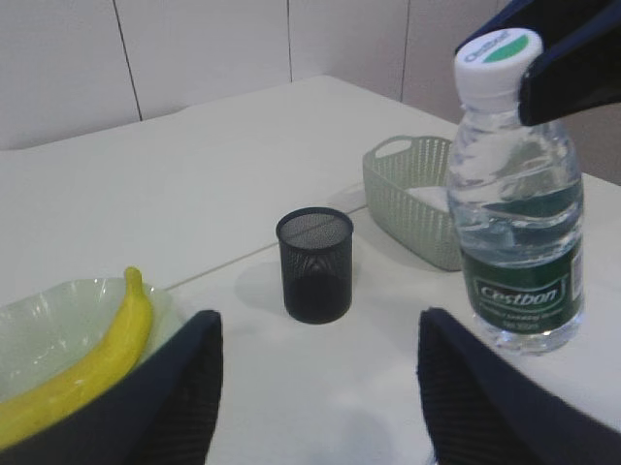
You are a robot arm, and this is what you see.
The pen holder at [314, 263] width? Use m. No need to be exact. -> 0.08 meters.
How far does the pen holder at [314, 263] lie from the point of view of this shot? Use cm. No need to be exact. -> 49 centimeters.
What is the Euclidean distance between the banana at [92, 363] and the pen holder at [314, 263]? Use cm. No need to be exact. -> 23 centimeters.
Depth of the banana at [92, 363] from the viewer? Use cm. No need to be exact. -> 45 centimeters.
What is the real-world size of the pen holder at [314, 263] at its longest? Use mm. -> 130 millimeters.
